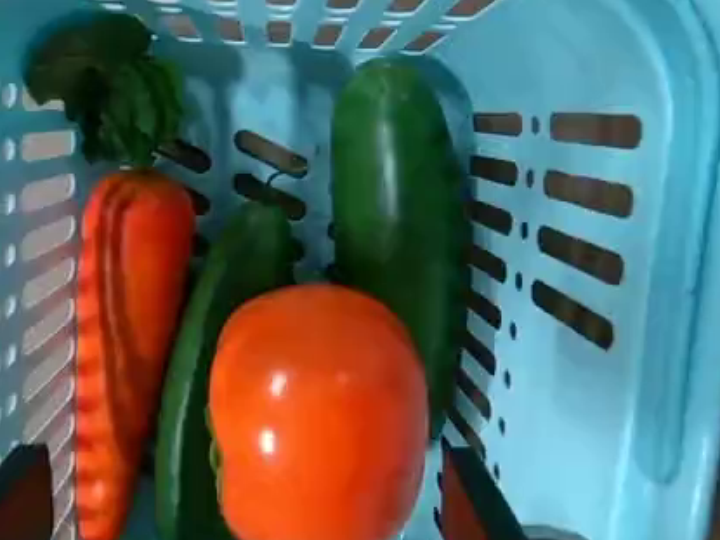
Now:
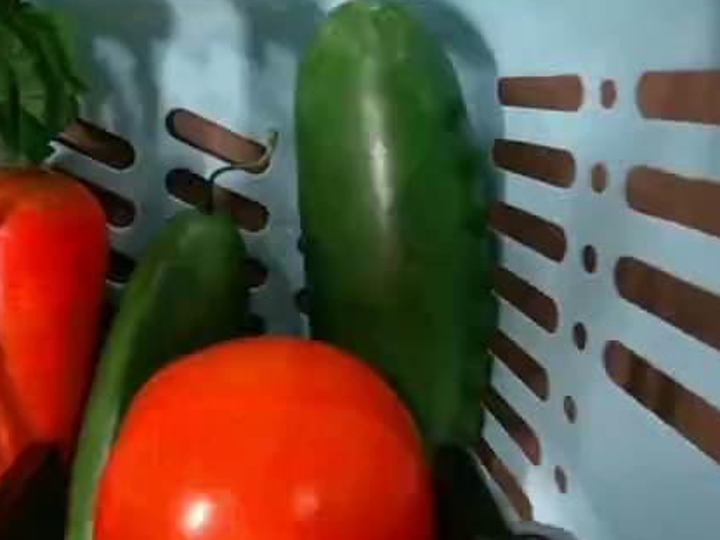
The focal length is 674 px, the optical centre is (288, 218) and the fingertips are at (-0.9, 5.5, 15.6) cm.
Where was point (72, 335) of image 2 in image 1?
[166, 290]
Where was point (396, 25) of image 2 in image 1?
[402, 77]
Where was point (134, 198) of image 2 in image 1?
[208, 194]
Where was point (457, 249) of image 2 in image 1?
[443, 230]
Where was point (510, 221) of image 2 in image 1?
[478, 211]
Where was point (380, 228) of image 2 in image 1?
[389, 213]
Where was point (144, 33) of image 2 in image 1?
[222, 75]
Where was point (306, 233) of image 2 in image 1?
[336, 217]
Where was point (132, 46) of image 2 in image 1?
[213, 84]
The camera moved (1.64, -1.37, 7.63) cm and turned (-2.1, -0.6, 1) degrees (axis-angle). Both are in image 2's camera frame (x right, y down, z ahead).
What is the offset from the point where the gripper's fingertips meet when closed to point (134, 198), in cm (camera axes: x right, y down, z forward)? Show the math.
In image 1: (208, 194)
Lens distortion: small
Without the rotation = (208, 194) rotated by (2.1, 0.6, -1) degrees = (214, 171)
Shift in x = 214 - 134 = 80 px
Pixels from centre = 214 - 288 = -74 px
Depth = (focal length × move right - pixels from centre × move ahead) / shift = (674 × 1.64 - (-74) × 7.63) / 80 = (1105.36 - (-564.62)) / 80 = 1669.98 / 80 = 20.9 cm
Right of the camera = (x - centre x) × depth / focal length = (134 - 288) × 20.9 / 674 = -4.8 cm
Down from the camera = (y - centre y) × depth / focal length = (198 - 218) × 20.9 / 674 = -0.6 cm
From the fingertips = (right, down, depth) - fingertips = (-4.8, -0.6, 20.9) - (-0.9, 5.5, 15.6) = (-3.9, -6.1, 5.3) cm
If I closed now, would that point be between the fingertips? no
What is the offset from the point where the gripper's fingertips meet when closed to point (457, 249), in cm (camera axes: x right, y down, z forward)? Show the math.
In image 1: (443, 230)
Lens distortion: small
Without the rotation = (443, 230) rotated by (2.1, 0.6, -1) degrees = (450, 203)
Shift in y = 203 - 249 = -46 px
Pixels from centre = 203 - 218 = -15 px
Depth = (focal length × move down - pixels from centre × move ahead) / shift = (674 × (-1.37) - (-15) × 7.63) / (-46) = (-923.38 - (-114.45)) / (-46) = -808.93 / (-46) = 17.6 cm
Right of the camera = (x - centre x) × depth / focal length = (457 - 288) × 17.6 / 674 = 4.4 cm
Down from the camera = (y - centre y) × depth / focal length = (249 - 218) × 17.6 / 674 = 0.8 cm
From the fingertips = (right, down, depth) - fingertips = (4.4, 0.8, 17.6) - (-0.9, 5.5, 15.6) = (5.3, -4.7, 2.0) cm
If I closed now, would that point be between the fingertips? no
